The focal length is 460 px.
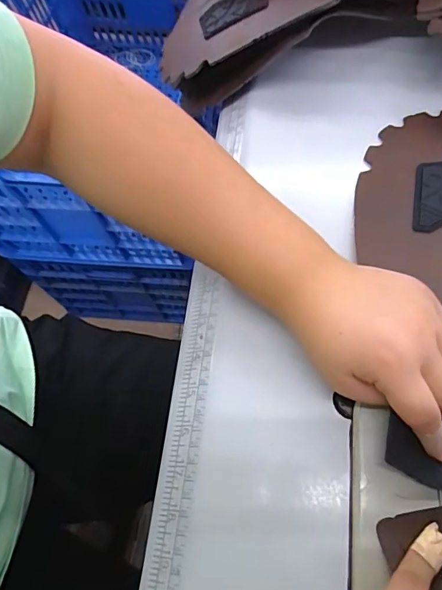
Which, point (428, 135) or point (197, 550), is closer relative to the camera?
point (197, 550)

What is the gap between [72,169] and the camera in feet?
0.965

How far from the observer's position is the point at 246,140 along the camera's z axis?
0.424 meters

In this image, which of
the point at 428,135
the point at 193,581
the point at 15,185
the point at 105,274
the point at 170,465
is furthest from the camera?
the point at 105,274

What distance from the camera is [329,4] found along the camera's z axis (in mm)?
357

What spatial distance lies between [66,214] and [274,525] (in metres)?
0.600

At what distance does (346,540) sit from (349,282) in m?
0.152

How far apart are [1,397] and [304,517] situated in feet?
0.930

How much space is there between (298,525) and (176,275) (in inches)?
25.44

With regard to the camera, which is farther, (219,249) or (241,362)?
(241,362)

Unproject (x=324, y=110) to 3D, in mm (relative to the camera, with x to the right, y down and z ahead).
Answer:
(97, -165, 398)

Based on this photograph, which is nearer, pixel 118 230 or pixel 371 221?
pixel 371 221

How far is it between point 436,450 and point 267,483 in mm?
106

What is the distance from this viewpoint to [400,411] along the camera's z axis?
0.247m

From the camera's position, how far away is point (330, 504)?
0.900 ft

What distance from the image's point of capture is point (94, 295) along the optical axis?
39.33 inches

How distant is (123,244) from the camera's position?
0.799 metres

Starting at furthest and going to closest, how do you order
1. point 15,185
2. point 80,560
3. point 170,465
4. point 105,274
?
point 105,274 → point 15,185 → point 80,560 → point 170,465

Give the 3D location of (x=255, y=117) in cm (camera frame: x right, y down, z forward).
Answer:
(3.6, -15.9, 40.8)

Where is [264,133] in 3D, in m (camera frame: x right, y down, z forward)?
(0.045, -0.147, 0.413)

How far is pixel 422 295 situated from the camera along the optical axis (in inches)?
10.42

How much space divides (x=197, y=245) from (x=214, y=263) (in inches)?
0.62

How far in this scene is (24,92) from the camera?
0.869 feet
